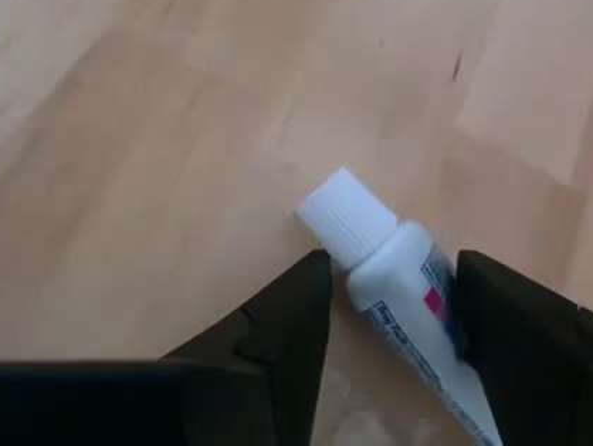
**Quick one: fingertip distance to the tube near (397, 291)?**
Approx. 0.7 in

